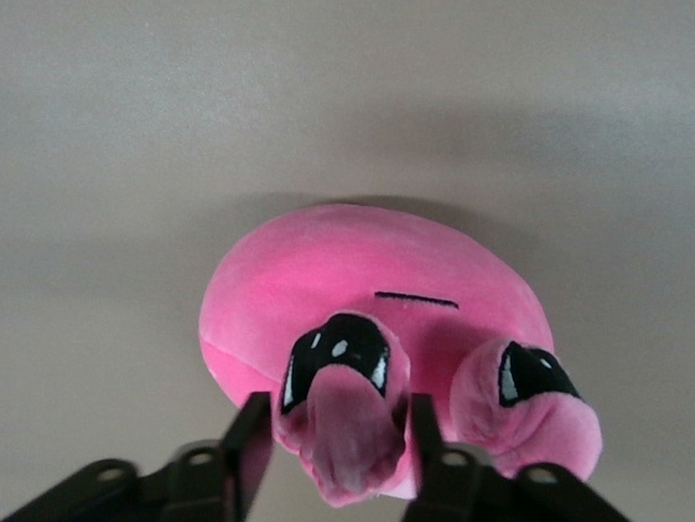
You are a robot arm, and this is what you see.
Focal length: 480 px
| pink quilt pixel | not in the image |
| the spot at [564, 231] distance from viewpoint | 31.0 cm |
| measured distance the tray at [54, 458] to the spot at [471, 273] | not in frame |
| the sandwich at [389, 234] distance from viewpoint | sandwich not visible |
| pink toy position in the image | [340, 273] |
